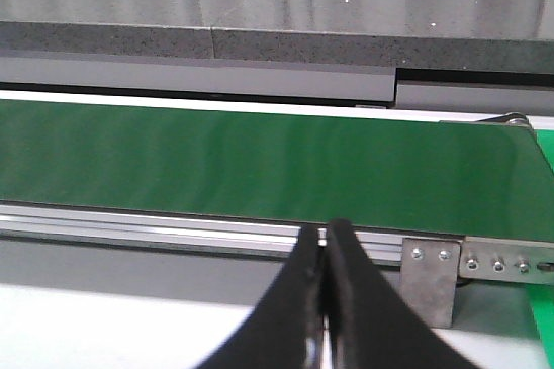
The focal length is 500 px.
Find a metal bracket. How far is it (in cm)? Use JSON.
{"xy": [430, 260], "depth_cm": 30.0}
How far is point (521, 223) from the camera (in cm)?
30.6
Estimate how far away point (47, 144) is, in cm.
39.6
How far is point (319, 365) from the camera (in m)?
0.063
